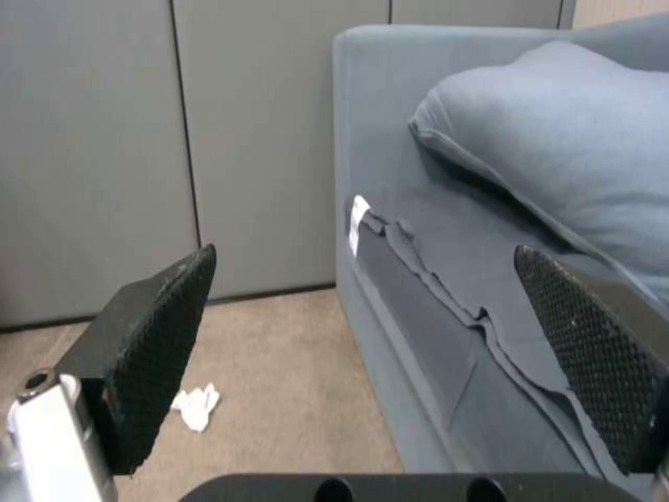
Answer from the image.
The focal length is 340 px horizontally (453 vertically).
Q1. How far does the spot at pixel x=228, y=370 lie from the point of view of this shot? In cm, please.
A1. 81.4 centimetres.

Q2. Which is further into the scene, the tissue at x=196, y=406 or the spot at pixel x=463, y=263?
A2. The tissue at x=196, y=406.

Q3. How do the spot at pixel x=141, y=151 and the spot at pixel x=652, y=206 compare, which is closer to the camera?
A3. The spot at pixel x=652, y=206.

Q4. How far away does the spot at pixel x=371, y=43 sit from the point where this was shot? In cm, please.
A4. 82.8 centimetres.

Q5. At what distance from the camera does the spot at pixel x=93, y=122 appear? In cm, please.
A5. 89.7 centimetres.

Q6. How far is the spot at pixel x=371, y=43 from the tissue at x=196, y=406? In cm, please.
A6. 74.5 centimetres.

